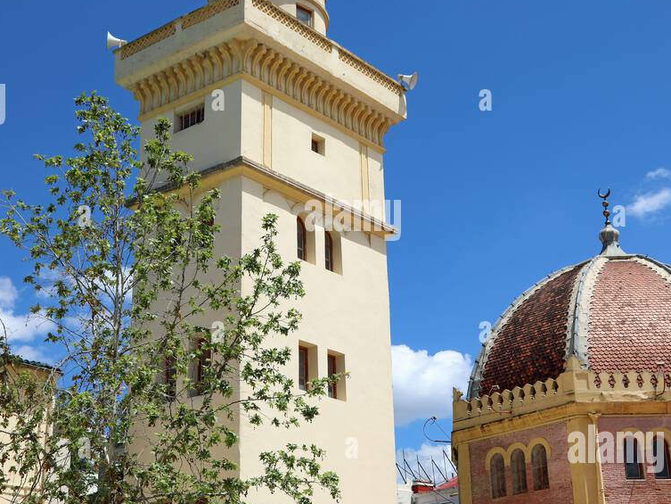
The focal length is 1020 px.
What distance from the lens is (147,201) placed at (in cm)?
1752

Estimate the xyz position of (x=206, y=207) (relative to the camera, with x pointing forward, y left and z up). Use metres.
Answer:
(18.22, 2.29, 0.79)

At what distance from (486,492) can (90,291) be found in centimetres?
1771

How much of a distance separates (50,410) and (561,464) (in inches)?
660

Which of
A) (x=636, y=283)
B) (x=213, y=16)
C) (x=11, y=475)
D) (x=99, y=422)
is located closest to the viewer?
(x=99, y=422)

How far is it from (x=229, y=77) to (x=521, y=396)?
42.2ft

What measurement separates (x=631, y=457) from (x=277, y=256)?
14.9 meters

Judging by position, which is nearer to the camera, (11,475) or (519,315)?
(11,475)

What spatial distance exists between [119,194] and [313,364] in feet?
31.9

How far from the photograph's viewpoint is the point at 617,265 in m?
34.1

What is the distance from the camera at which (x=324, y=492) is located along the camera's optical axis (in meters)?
24.4

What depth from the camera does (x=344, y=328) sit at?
27237 mm

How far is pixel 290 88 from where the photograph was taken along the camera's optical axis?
28.4 meters

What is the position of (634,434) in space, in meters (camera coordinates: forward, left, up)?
(28.81, -8.45, -5.17)

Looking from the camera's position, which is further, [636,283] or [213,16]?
[636,283]

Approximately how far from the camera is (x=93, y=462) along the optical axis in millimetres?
16673

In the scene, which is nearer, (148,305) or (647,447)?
(148,305)

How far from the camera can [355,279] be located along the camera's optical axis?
28287 mm

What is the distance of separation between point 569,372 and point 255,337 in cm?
1426

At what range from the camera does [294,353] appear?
2557cm

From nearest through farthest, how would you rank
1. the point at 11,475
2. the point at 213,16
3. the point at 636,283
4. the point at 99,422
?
the point at 99,422, the point at 11,475, the point at 213,16, the point at 636,283

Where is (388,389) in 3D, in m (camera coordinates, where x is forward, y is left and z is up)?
(27.88, -1.43, -3.74)

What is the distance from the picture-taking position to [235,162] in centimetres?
2584
